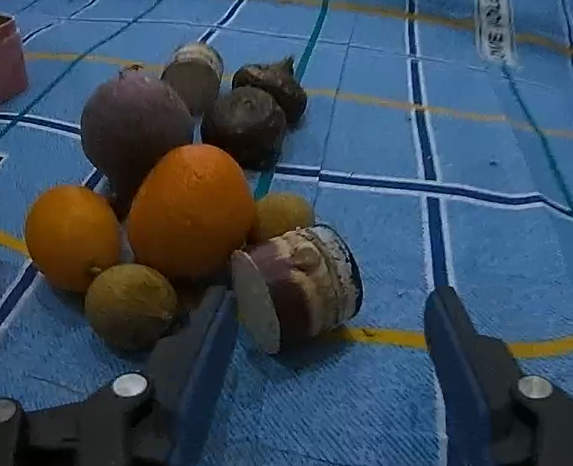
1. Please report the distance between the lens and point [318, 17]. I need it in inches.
14.0 in.
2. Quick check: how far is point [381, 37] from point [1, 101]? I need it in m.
0.285 m.
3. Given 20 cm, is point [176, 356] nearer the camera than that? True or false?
True.
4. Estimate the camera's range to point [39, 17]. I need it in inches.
14.0 in.
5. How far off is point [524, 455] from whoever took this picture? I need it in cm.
6.2 cm.
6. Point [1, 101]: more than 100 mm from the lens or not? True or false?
True.
